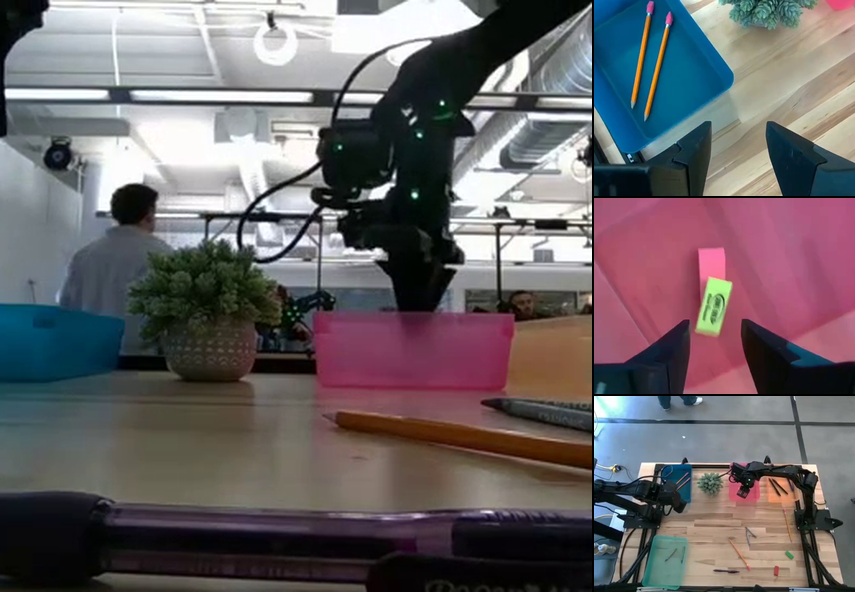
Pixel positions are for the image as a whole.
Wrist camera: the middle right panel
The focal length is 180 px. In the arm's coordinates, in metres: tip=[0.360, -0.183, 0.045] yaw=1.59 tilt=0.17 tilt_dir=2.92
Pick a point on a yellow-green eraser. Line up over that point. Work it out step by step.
Yellow-green eraser: pixel (714, 307)
Spot straight below the gripper: (712, 311)
Offset right in the image ≈ 0.002 m
Offset up in the image ≈ 0.004 m
Image right, in the arm's axes = (cos(yaw), sin(yaw)) = (cos(1.59), sin(1.59)) = (-0.019, 1.000)
Image up, in the arm's axes = (-sin(yaw), cos(yaw)) = (-1.000, -0.019)
Move = offset right × image right + offset up × image up = 0.002 × (-0.019, 1.000) + 0.004 × (-1.000, -0.019) = (-0.004, 0.002) m
Goal = tip + move = (0.360, -0.183) + (-0.004, 0.002) = (0.356, -0.181) m
Distance to move = √((-0.004)² + 0.002²) = 0.004 m
Already lined up (within 0.02 m)? 0.004 < 0.02, so yes
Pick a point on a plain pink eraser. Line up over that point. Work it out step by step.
Plain pink eraser: pixel (711, 263)
Spot straight below the gripper: (712, 311)
Offset right in the image ≈ 0.001 m
Offset up in the image ≈ 0.038 m
Image right, in the arm's axes = (cos(yaw), sin(yaw)) = (cos(1.59), sin(1.59)) = (-0.019, 1.000)
Image up, in the arm's axes = (-sin(yaw), cos(yaw)) = (-1.000, -0.019)
Move = offset right × image right + offset up × image up = 0.001 × (-0.019, 1.000) + 0.038 × (-1.000, -0.019) = (-0.038, 0.000) m
Goal = tip + move = (0.360, -0.183) + (-0.038, 0.000) = (0.322, -0.183) m
Distance to move = √((-0.038)² + 0.000²) = 0.038 m
Already lined up (within 0.02 m)? 0.038 ≥ 0.02, so no
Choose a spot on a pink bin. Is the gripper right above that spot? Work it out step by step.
Pink bin: pixel (632, 279)
Spot straight below the gripper: (712, 311)
Offset right in the image ≈ -0.067 m
Offset up in the image ≈ 0.024 m
Image right, in the arm's axes = (cos(yaw), sin(yaw)) = (cos(1.59), sin(1.59)) = (-0.019, 1.000)
Image up, in the arm's axes = (-sin(yaw), cos(yaw)) = (-1.000, -0.019)
Move = offset right × image right + offset up × image up = -0.067 × (-0.019, 1.000) + 0.024 × (-1.000, -0.019) = (-0.023, -0.067) m
Goal = tip + move = (0.360, -0.183) + (-0.023, -0.067) = (0.337, -0.250) m
Distance to move = √((-0.023)² + (-0.067)²) = 0.071 m
Lined up (within 0.02 m)? 0.071 ≥ 0.02, so no
